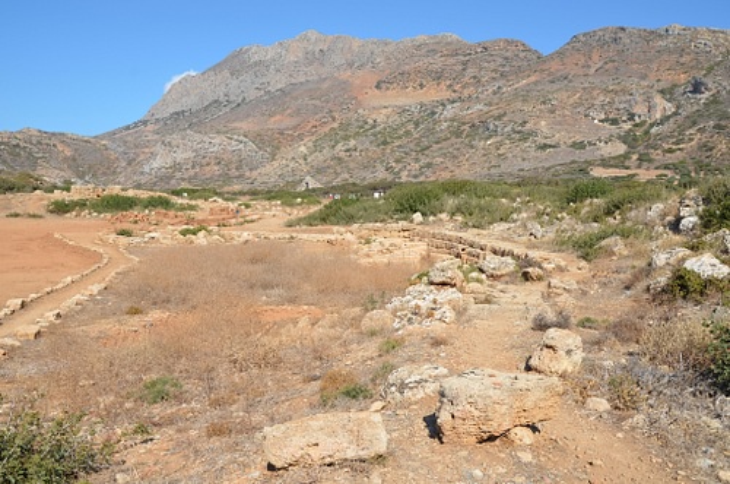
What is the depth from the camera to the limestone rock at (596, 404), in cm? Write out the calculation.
Opposite edges: (585, 402), (611, 407)
Actual size across the view ~ 25.8 cm
Size in the image = sqrt((611 - 585)**2 + (407 - 402)**2) = 26 px
Focal length ~ 570 px
Depth = focal length * actual size / size in the image = 570 * 25.8 / 26 = 565.6 cm
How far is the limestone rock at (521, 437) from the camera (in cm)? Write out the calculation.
Opposite edges: (505, 434), (534, 436)
Actual size across the view ~ 24.6 cm
Size in the image = sqrt((534 - 505)**2 + (436 - 434)**2) = 29 px
Depth = focal length * actual size / size in the image = 570 * 24.6 / 29 = 483.5 cm
